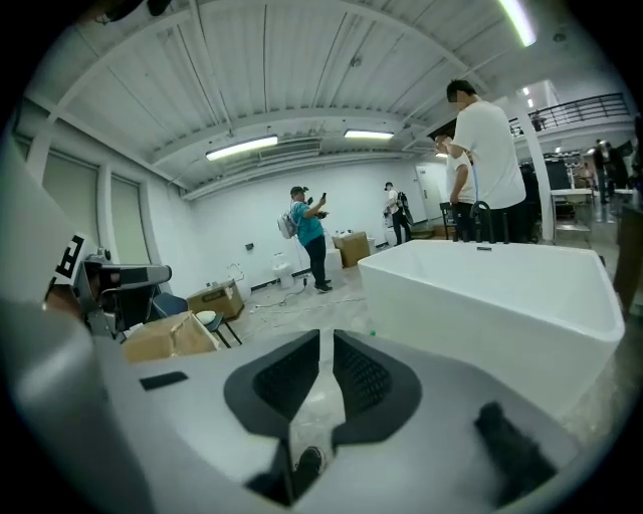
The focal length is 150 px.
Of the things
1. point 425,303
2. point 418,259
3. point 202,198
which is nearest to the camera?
point 425,303

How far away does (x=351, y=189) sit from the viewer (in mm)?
3878

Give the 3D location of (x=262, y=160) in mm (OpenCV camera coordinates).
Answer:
(-1266, -1988, 2690)

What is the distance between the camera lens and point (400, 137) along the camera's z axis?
3166 mm

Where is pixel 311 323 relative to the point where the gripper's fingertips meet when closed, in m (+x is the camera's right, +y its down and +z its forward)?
(-0.126, 0.672, 1.446)

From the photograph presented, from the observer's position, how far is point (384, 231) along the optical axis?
4.226 metres

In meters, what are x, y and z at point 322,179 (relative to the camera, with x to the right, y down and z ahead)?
(-0.059, -1.999, 3.662)

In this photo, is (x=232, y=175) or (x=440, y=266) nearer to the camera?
(x=440, y=266)

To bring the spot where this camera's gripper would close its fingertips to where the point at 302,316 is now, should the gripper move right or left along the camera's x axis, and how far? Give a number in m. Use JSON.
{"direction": "left", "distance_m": 0.250}

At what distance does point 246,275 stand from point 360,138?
170.71 inches

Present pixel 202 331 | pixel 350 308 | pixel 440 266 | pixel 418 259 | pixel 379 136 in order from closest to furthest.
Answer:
pixel 202 331 < pixel 440 266 < pixel 418 259 < pixel 350 308 < pixel 379 136

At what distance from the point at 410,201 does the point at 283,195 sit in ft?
12.881

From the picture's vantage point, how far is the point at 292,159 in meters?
2.984

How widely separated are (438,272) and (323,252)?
1.568m

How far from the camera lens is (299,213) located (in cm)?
207.5

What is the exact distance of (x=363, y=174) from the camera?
3.936 meters

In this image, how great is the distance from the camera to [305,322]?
1.591 m

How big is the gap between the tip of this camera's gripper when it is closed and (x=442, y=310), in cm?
71.6

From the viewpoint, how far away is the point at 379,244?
166.15 inches

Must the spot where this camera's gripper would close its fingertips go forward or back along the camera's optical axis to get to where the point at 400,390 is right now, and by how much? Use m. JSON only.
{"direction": "back", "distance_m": 0.054}

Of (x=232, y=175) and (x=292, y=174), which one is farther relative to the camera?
(x=292, y=174)

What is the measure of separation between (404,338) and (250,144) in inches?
122.31

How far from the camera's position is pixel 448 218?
3.039 m

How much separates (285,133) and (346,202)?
7.176 ft

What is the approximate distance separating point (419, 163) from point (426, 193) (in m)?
1.141

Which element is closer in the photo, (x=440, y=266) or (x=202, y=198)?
(x=440, y=266)

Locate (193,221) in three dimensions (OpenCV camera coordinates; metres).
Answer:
(-3.056, -0.825, 2.852)
